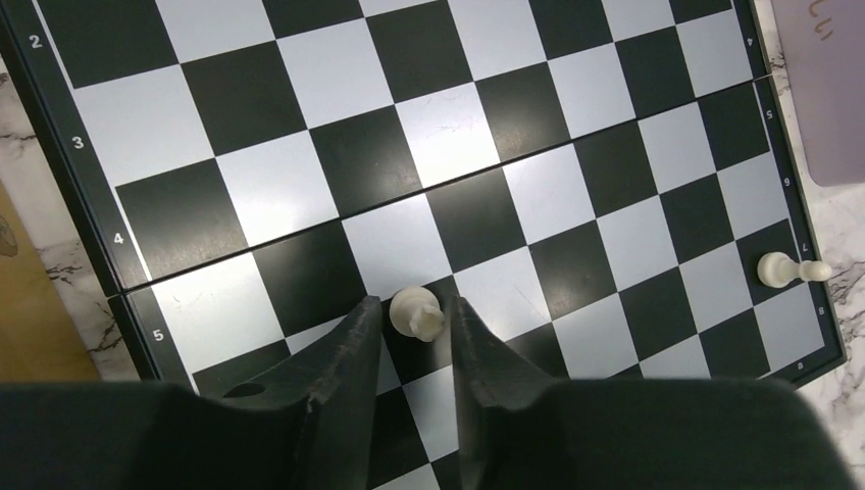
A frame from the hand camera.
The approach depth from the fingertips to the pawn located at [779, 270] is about 1.3 inches.
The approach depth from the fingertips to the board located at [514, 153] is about 2.2 inches.
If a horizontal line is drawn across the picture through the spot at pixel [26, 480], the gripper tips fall above it.
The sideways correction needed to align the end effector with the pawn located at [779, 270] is 6.2 inches to the right.
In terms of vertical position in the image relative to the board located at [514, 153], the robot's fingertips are further down.
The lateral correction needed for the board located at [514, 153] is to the right.
